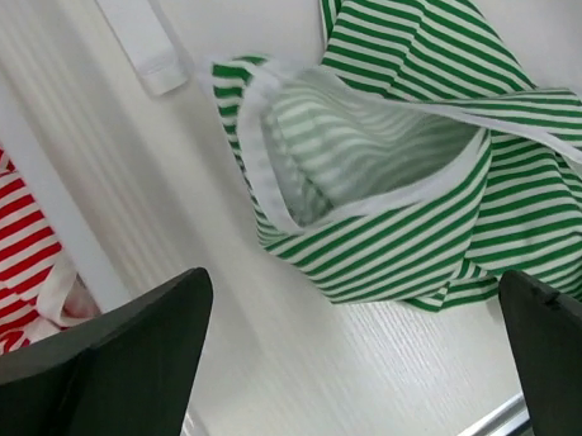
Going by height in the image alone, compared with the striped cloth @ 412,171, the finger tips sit lower.
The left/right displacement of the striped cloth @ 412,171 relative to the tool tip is 1.1 inches to the right.
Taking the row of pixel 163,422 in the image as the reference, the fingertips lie above it.
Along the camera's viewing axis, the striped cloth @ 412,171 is 11.7 inches out.
